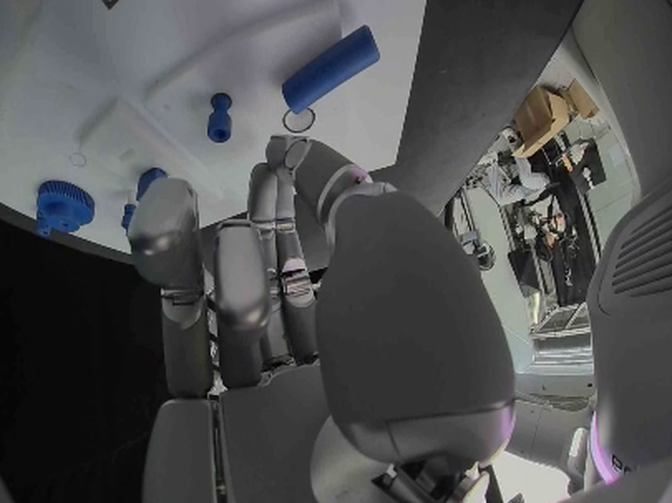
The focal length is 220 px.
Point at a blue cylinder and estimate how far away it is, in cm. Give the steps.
Location: (355, 50)
Edge pixels: (320, 55), (340, 84)
Apparent size = √((340 − 320)² + (84 − 55)²) = 35 px
True size ≈ 1.6 cm
Depth = focal length × true size ÷ apparent size = 220 × 1.6 ÷ 35 = 10.1 cm
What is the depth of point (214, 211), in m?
0.216
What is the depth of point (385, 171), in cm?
25.6
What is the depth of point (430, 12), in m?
0.097
